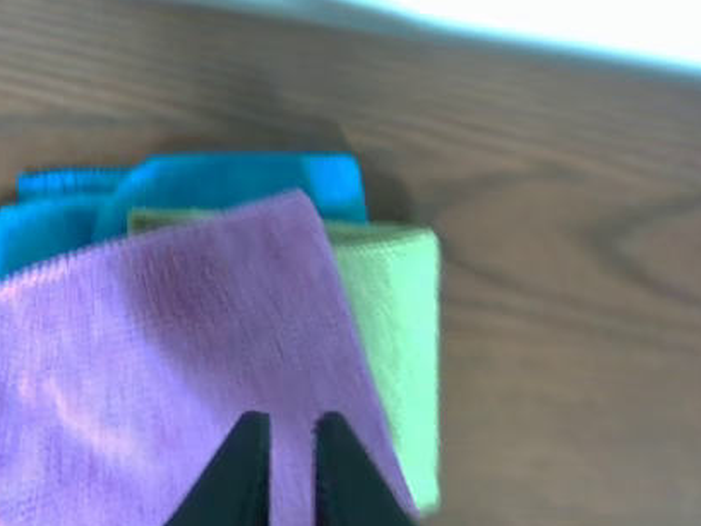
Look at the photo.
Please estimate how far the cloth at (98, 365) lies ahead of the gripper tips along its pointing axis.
7.4 cm
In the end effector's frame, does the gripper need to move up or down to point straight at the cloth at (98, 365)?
down
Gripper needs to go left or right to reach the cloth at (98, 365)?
left
